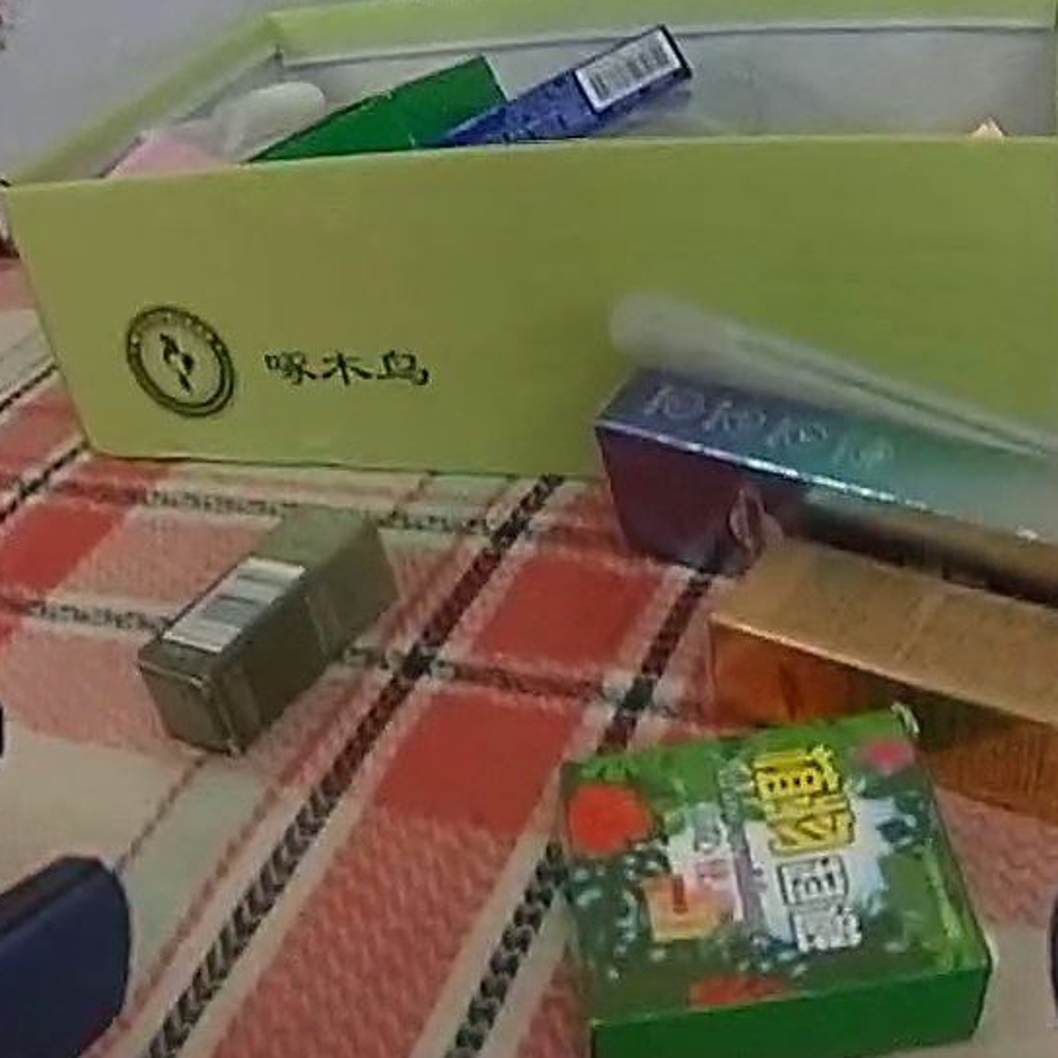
Q: Is the olive box seen at (271, 629) narrow enough to fit between gripper fingers opened all the way to 0.013 meters?
A: no
Q: Must the long purple-blue carton seen at (893, 477) go left or right to be in the horizontal centre of the picture?
A: left
Q: Compared to the orange-gold box seen at (942, 677), is the lime-green storage box seen at (582, 321) more to the left or to the right in this photo?
A: left
Q: Looking at the green printed box seen at (771, 899), would the lime-green storage box seen at (582, 321) have to come closer to the camera or go farther from it to end up there?
A: closer
Q: is the olive box seen at (271, 629) left or right of the orange-gold box seen at (942, 677) in this picture?
A: left
Q: Does the green printed box seen at (771, 899) need moving right or left to be centred horizontally in the frame?
A: left
Q: The olive box seen at (271, 629) doesn't move. Which direction in the frame, up or down, does the green printed box seen at (771, 899) have to travel to reach it?
A: up
Q: Which direction in the image, down or up, should the green printed box seen at (771, 899) be moved toward the lime-green storage box seen at (582, 321)?
A: up
